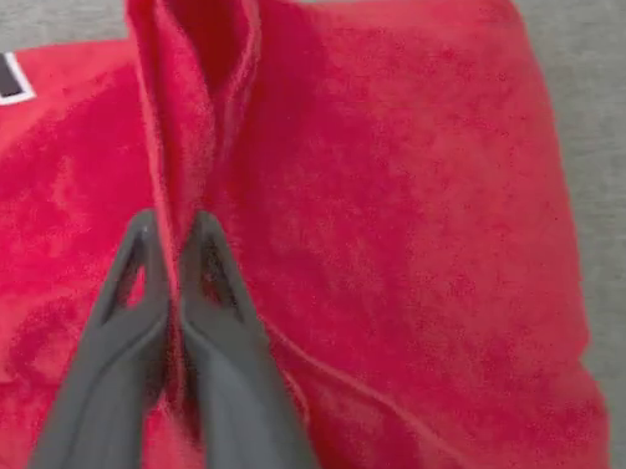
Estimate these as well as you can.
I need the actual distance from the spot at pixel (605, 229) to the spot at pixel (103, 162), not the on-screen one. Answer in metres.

0.118m

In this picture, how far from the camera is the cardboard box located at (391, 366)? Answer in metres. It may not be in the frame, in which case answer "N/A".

N/A

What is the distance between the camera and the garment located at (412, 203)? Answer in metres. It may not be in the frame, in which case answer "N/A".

0.148m

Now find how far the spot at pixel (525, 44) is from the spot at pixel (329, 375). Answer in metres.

0.088m

